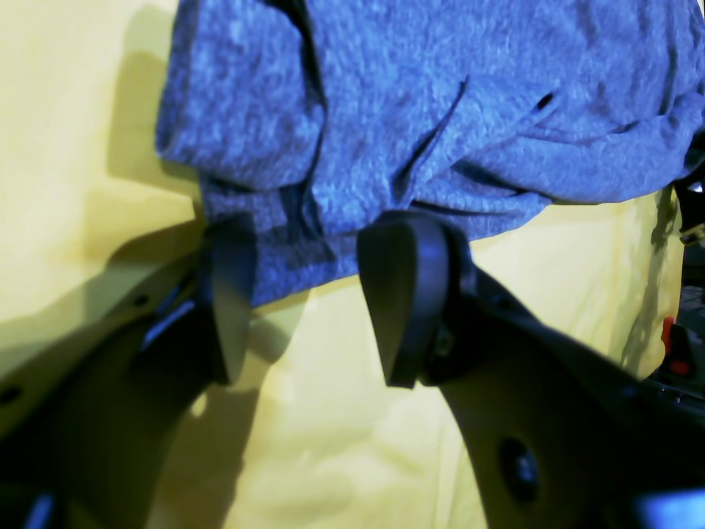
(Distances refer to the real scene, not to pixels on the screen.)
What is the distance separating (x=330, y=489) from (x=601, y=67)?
31.5 centimetres

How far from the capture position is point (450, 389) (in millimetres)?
91

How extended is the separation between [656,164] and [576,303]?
5.43 inches

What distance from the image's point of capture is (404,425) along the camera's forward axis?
0.636 feet

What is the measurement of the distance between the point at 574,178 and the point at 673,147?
20.5 centimetres

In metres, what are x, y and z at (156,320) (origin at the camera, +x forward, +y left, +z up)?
(0.073, 0.037, -0.011)

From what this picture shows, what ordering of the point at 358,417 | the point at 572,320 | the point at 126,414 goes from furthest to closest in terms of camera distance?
the point at 572,320
the point at 358,417
the point at 126,414

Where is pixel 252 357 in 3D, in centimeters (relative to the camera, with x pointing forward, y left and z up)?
(13.0, 3.3, -3.1)

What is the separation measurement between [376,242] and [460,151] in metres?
0.079

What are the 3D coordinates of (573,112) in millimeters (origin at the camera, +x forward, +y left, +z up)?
(240, -129, 89)

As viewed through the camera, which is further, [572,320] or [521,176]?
[572,320]

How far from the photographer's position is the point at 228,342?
89 mm

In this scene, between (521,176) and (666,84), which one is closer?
(521,176)

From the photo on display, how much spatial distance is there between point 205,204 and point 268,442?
8.6 cm

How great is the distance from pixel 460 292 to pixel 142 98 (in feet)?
0.293

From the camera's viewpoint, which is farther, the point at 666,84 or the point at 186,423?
the point at 666,84

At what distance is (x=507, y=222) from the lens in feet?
0.709

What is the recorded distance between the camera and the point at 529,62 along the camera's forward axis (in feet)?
0.727

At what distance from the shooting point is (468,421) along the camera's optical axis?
0.085 meters

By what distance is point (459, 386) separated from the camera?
0.088m

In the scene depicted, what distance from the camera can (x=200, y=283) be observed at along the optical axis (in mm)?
79

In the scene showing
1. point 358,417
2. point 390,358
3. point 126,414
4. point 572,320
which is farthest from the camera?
point 572,320

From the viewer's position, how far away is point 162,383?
0.075 m
